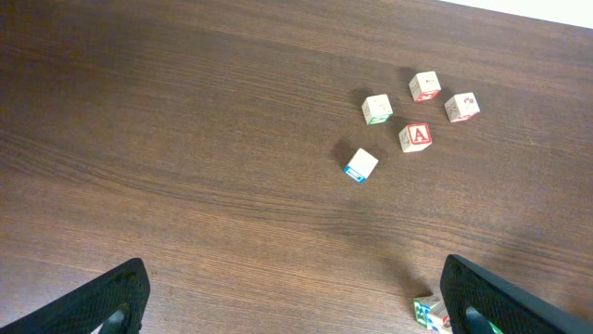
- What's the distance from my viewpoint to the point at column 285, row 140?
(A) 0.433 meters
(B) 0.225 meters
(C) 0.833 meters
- A
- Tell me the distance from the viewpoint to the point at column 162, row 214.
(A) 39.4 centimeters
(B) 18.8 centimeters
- A
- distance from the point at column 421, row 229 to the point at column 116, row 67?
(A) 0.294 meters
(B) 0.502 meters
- B
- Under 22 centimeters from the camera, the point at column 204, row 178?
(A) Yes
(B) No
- B
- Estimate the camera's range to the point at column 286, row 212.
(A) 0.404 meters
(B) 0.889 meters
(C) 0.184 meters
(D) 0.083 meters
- A
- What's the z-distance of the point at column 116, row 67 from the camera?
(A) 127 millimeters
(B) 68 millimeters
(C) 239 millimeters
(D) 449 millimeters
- D
